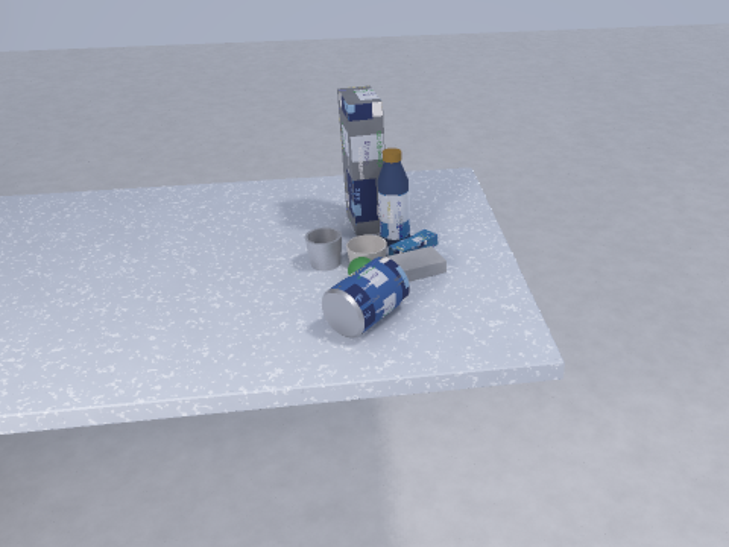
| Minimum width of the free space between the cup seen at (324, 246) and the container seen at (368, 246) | 0.7 cm |
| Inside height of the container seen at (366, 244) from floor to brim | 2.7 cm |
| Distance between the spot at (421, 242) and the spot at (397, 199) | 7.9 cm |
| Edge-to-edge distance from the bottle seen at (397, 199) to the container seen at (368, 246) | 2.2 cm |
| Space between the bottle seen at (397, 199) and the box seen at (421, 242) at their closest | 0.8 cm |
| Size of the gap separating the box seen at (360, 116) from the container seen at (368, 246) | 4.7 cm |
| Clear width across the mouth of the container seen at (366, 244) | 6.0 cm |
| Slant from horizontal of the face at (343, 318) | 90 deg |
